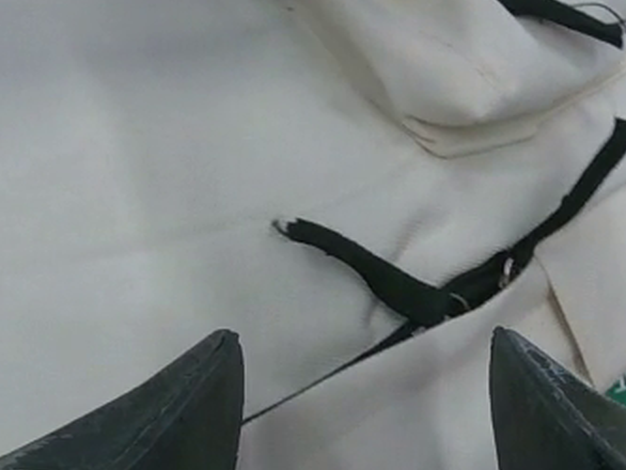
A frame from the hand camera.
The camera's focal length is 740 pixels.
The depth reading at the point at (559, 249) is 0.21 m.
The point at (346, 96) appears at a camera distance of 0.21 m.
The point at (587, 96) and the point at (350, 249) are 0.09 m apart.
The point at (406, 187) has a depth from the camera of 0.20 m.
